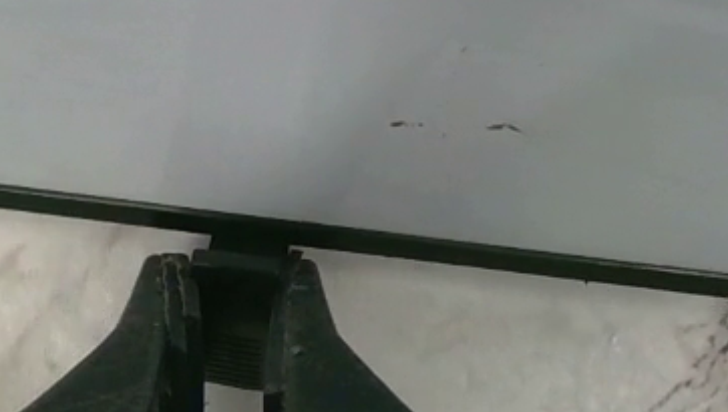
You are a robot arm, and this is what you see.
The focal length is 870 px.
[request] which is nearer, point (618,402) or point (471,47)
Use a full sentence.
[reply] Between point (618,402) and point (471,47), the one more in the foreground is point (471,47).
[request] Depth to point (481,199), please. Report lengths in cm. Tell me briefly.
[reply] Judging by eye, point (481,199) is 13.2 cm from the camera.
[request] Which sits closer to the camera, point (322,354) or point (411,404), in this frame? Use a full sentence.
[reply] The nearer to the camera, of point (322,354) and point (411,404), is point (322,354).
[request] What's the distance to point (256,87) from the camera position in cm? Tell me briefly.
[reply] Point (256,87) sits 11.3 cm from the camera.
